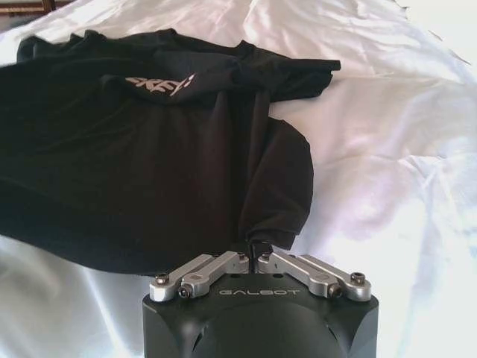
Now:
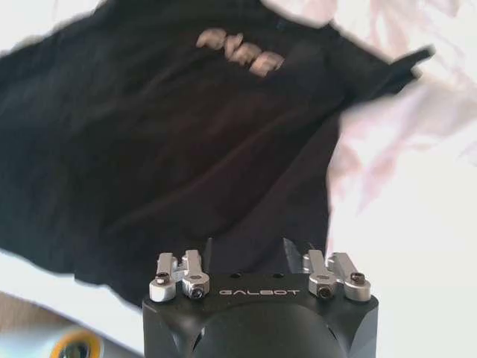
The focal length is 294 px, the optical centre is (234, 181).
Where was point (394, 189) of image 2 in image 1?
[342, 205]
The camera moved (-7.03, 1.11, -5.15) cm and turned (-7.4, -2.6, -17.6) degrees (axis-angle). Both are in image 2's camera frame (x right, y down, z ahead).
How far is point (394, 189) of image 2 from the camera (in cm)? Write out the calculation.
Match in image 1: (342, 205)
Lens distortion: small
Without the rotation = (342, 205) rotated by (7.4, 2.6, 17.6) degrees = (349, 201)
Shift in x = 349 - 394 = -45 px
Pixels from centre = 349 - 234 = 115 px
Depth = (focal length × move right - pixels from centre × move ahead) / shift = (294 × (-7.03) - 115 × (-5.15)) / (-45) = (-2066.82 - (-592.25)) / (-45) = -1474.57 / (-45) = 32.8 cm
